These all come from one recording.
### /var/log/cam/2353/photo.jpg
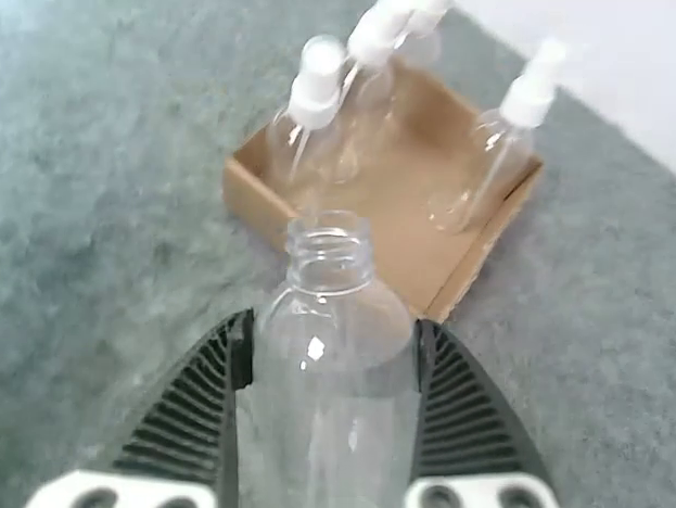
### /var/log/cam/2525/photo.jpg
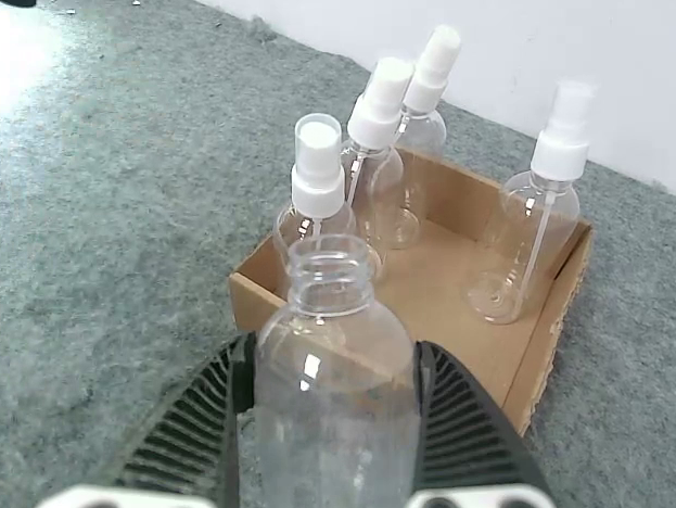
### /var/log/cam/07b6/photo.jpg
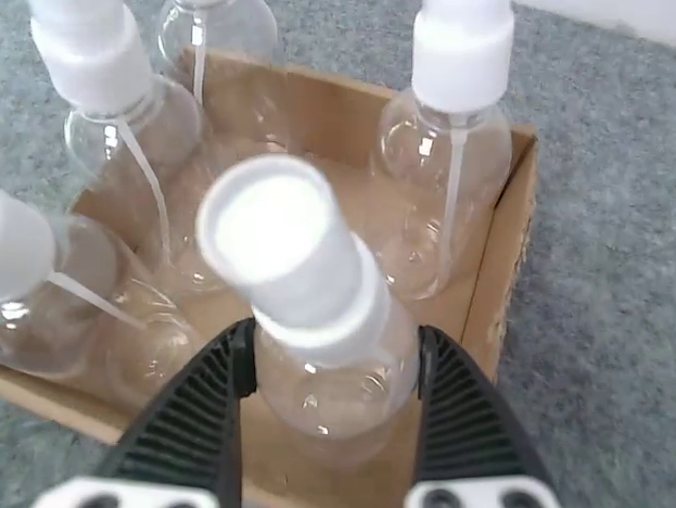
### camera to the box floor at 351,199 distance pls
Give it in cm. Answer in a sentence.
It's about 28.4cm away.

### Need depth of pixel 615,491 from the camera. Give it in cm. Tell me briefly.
20.2cm.

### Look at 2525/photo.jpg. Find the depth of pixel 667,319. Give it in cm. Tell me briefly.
31.8cm.

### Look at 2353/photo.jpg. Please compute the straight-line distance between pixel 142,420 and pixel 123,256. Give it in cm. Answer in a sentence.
My estimate is 24.5cm.

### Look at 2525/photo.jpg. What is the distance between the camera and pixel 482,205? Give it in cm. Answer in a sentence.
It's roughly 34.0cm from the lens.

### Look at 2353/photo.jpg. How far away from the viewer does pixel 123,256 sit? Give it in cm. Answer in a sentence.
The depth is 31.5cm.

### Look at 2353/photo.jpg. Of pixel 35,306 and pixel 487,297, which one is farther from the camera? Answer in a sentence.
It would be pixel 487,297.

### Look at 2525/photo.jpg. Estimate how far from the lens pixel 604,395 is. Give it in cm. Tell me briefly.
28.3cm.

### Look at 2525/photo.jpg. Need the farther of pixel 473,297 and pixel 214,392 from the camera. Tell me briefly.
Pixel 473,297, I'd say.

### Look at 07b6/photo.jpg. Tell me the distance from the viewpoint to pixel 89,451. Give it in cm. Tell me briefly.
21.7cm.

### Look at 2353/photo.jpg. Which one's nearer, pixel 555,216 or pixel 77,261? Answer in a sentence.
Pixel 77,261 is in front.

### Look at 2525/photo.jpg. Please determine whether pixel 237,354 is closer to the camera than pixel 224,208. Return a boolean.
true

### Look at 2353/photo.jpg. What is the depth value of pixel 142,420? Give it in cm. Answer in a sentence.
It's 9.3cm away.

